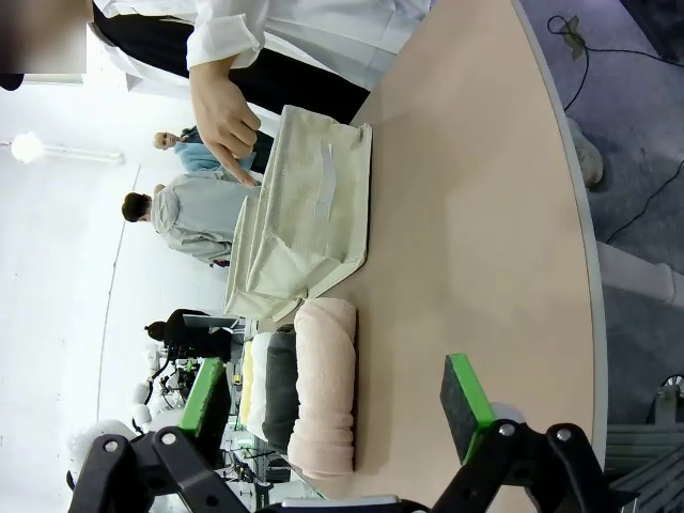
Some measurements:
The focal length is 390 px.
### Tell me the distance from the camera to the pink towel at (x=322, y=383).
Approximately 0.43 m

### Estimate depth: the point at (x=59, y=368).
Approximately 3.51 m

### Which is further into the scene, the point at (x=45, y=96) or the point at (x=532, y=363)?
The point at (x=45, y=96)

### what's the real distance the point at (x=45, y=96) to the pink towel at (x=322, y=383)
Approximately 4.94 m

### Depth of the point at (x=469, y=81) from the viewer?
Approximately 0.33 m

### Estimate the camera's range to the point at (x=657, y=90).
Approximately 0.82 m

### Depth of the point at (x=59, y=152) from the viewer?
Approximately 4.04 m

